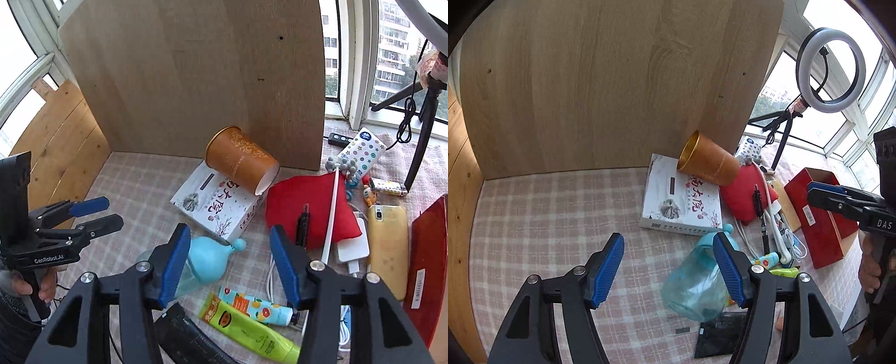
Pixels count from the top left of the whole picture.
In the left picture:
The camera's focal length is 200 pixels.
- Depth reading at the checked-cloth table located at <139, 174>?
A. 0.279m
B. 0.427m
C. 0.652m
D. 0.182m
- B. 0.427m
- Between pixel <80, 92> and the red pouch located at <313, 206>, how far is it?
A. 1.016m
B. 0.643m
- B. 0.643m
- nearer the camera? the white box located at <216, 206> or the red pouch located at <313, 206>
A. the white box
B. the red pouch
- B. the red pouch
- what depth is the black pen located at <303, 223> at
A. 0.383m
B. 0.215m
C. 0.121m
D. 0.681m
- B. 0.215m
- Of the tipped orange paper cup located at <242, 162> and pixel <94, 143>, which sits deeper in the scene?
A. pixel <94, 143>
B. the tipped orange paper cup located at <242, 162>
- A. pixel <94, 143>
